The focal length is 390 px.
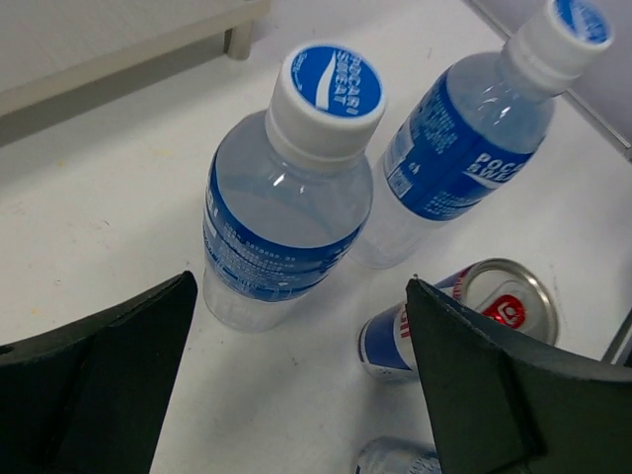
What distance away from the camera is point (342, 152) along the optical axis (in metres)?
0.104

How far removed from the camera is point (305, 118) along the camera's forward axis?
0.093 meters

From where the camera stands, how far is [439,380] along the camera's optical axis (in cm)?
10.9

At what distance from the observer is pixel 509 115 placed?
166 mm

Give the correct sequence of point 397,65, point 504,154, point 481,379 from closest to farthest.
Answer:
point 481,379, point 504,154, point 397,65

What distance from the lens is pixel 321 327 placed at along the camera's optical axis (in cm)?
28.5

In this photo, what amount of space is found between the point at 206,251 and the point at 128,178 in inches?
6.05

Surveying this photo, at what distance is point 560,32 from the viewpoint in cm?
13.8

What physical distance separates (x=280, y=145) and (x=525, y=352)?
76 millimetres

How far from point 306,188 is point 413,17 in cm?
43.6

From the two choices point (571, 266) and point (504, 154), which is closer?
point (504, 154)

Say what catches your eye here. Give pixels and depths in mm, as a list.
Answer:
- can (506, 292): 179 mm

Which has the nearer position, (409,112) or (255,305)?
(255,305)

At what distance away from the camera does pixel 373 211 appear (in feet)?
0.846

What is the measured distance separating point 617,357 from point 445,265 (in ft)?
0.592

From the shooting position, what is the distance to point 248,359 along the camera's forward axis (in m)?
0.263

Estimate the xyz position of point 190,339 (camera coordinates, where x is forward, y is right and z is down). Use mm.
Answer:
(258, -83, 67)

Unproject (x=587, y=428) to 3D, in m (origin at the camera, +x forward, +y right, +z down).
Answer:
(0.054, 0.039, 0.027)
